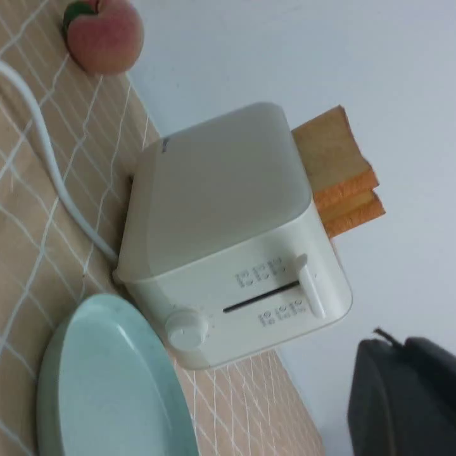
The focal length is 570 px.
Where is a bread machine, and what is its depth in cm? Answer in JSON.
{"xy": [227, 235], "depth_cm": 41.3}
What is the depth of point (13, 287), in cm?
32.7
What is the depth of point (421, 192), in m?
0.827
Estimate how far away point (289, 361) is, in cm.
100.8
